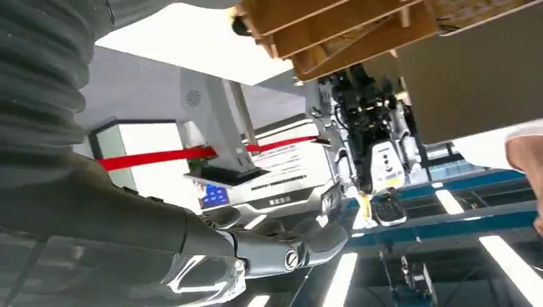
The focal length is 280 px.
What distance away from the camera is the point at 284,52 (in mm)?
224

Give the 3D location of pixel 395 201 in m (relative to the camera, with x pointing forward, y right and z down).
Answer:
(2.188, 0.979, 0.365)

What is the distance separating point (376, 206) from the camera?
221.0 centimetres

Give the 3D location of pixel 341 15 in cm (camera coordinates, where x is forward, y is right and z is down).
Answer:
(20.5, 5.2, -10.5)

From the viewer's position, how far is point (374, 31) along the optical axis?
22.5 centimetres

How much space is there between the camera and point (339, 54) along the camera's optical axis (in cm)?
24.1

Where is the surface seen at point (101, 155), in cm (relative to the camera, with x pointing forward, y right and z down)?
(330.7, -204.7, -0.9)

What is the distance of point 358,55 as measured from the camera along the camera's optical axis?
230 mm

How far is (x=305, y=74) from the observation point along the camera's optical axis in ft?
0.804

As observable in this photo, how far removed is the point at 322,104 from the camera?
2123 mm

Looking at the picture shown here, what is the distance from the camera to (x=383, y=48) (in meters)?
0.221

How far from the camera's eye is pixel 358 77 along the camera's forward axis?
213.4cm
